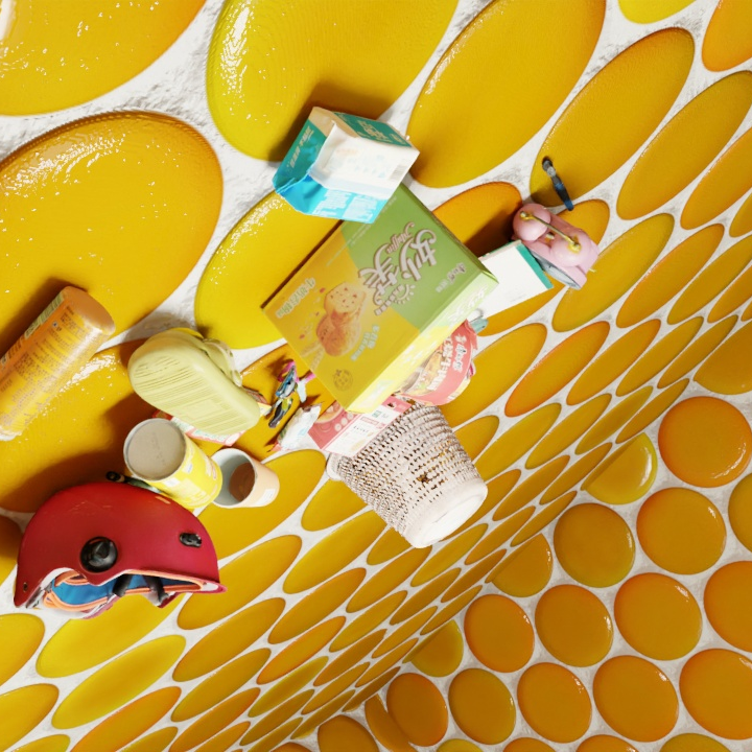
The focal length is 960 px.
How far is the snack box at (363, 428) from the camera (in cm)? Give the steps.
Opposite edges: (325, 453), (394, 396)
Real span parallel to the image plane ~ 13.3 cm
Span in the image = sqrt((394 - 325)**2 + (453 - 396)**2) = 89 px
Depth = focal length * real span / span in the image = 960 * 13.3 / 89 = 143.5 cm
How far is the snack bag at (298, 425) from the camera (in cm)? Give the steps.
Opposite edges: (270, 454), (321, 403)
Real span parallel to the image plane ~ 10.0 cm
Span in the image = sqrt((321 - 270)**2 + (454 - 403)**2) = 72 px
Depth = focal length * real span / span in the image = 960 * 10.0 / 72 = 133.3 cm
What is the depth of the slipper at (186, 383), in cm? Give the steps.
Opposite edges: (137, 348), (261, 415)
Real span parallel to the image plane ~ 15.0 cm
Span in the image = sqrt((261 - 137)**2 + (415 - 348)**2) = 141 px
Depth = focal length * real span / span in the image = 960 * 15.0 / 141 = 102.1 cm
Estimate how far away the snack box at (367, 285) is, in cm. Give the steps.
Opposite edges: (308, 369), (449, 229)
Real span parallel to the image plane ~ 21.4 cm
Span in the image = sqrt((449 - 308)**2 + (369 - 229)**2) = 199 px
Depth = focal length * real span / span in the image = 960 * 21.4 / 199 = 103.2 cm
